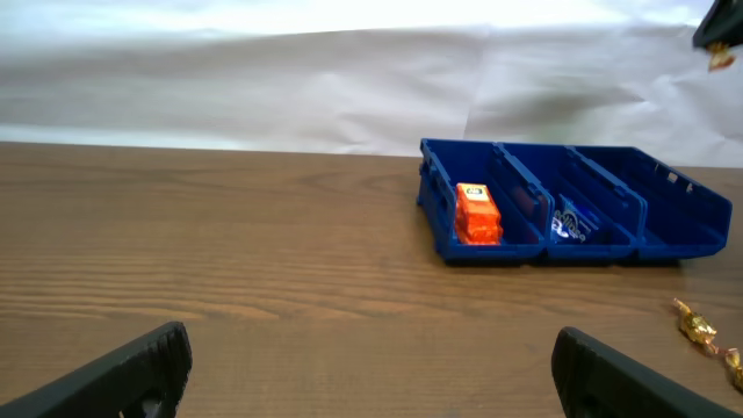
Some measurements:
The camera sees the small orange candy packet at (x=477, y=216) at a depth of four hundred six millimetres.
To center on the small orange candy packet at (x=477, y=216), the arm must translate right.
